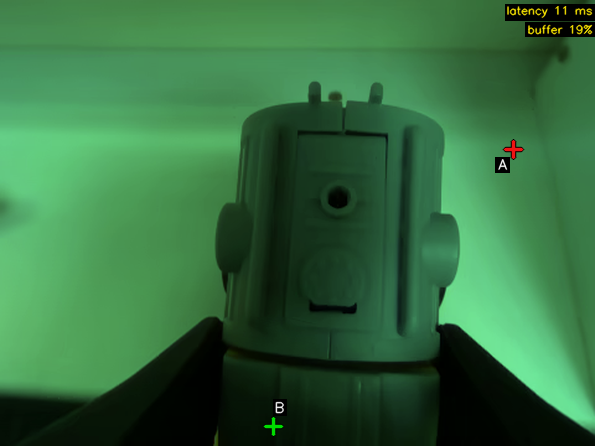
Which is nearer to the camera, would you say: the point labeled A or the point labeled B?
the point labeled B
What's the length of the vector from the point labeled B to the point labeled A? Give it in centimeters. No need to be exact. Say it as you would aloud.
nineteen centimetres
